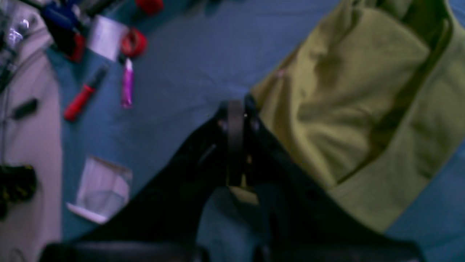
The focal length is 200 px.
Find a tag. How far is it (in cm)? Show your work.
Location: (107, 33)
Endpoints: (99, 54), (112, 20)
Apparent span = √((112 - 99)² + (54 - 20)²) = 36 px
Real span ≈ 7.8 cm
Depth = focal length · real span / apparent span = 200 · 7.8 / 36 = 43.3 cm
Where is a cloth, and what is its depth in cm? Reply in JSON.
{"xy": [360, 97], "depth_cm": 19.8}
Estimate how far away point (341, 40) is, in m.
0.20
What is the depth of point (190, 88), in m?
0.31
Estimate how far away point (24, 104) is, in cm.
51.2
